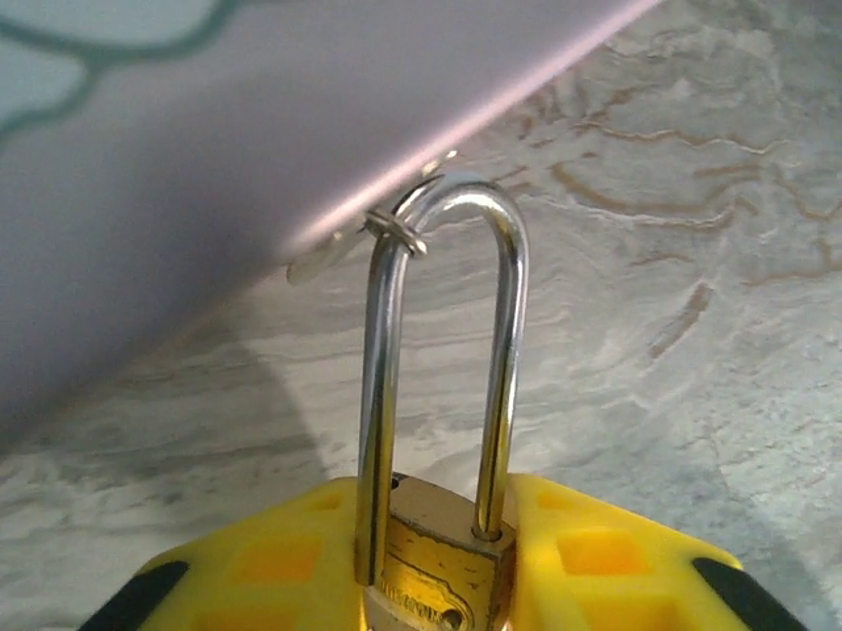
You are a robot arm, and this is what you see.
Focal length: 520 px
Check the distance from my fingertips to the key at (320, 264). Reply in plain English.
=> Straight-line range from the fingertips to the key at (320, 264): 2.0 inches.
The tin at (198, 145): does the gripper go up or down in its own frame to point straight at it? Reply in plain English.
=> In the gripper's own frame, the vertical direction toward the tin at (198, 145) is up.
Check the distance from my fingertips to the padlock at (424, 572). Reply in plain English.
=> Straight-line range from the fingertips to the padlock at (424, 572): 0.7 inches.
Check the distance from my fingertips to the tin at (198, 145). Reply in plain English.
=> Straight-line range from the fingertips to the tin at (198, 145): 3.0 inches.
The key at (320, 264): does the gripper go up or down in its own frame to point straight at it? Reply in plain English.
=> In gripper coordinates, pointing straight at the key at (320, 264) requires the gripper to move up.
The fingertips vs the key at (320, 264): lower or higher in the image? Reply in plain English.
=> In the image, the fingertips appear lower than the key at (320, 264).
